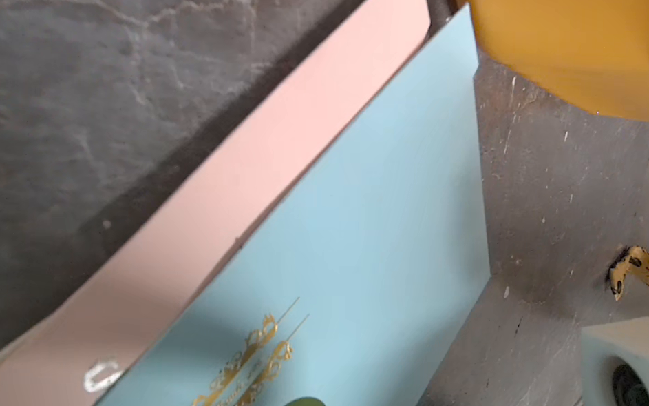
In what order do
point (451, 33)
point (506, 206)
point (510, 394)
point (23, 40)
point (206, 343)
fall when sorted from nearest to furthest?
point (23, 40)
point (206, 343)
point (451, 33)
point (506, 206)
point (510, 394)

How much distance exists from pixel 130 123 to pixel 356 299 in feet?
0.258

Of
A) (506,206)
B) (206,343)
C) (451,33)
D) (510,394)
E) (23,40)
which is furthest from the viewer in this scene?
(510,394)

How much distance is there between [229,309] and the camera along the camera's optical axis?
0.300 ft

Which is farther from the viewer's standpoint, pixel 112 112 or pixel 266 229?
pixel 266 229

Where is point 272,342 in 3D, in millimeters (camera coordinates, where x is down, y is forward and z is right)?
(30, 103, -12)

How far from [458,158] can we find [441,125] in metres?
0.020

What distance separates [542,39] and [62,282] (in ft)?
0.437

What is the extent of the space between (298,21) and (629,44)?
0.276 feet

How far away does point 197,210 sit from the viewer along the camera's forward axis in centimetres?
8.5

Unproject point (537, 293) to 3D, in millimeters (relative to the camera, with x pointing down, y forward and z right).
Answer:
(55, 310, 133)

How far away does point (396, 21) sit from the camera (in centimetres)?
12.6

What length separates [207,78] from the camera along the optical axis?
0.083 metres

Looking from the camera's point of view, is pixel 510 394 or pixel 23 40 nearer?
pixel 23 40

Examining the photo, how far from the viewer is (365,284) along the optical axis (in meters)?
0.132

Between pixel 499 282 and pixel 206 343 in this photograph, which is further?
pixel 499 282

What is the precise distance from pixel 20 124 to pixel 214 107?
0.034 m

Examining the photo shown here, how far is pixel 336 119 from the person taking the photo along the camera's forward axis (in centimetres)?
11.2

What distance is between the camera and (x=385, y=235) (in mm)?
136

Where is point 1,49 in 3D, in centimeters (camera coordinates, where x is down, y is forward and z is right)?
(-1.9, 5.7, -4.2)

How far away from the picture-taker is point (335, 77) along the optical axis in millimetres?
110

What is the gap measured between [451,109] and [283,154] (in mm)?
78

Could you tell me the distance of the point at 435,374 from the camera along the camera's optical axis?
0.197 metres
